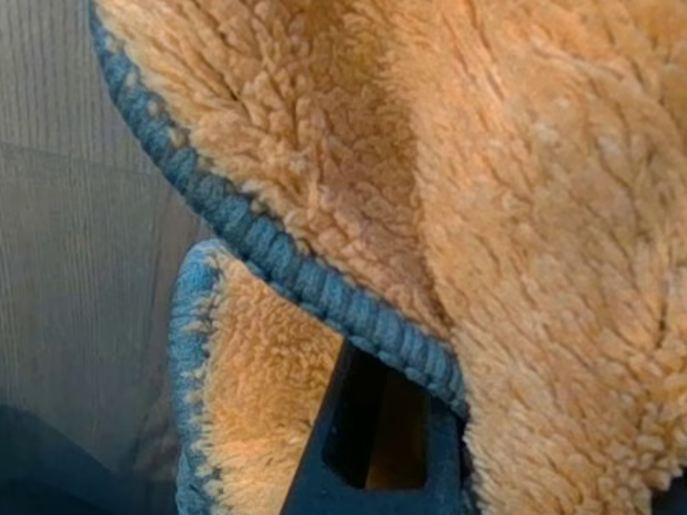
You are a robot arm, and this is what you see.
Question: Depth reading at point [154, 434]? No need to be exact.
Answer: Approx. 55 centimeters.

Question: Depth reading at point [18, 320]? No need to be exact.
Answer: Approx. 52 centimeters.

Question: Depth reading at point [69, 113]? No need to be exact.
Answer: Approx. 46 centimeters.

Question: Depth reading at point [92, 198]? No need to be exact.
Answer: Approx. 48 centimeters.

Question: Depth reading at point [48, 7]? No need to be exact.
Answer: Approx. 44 centimeters.

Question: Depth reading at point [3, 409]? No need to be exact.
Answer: Approx. 55 centimeters.

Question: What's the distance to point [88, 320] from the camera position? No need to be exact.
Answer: Approx. 52 centimeters.

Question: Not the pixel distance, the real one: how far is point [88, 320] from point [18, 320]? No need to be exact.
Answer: Approx. 4 centimeters.

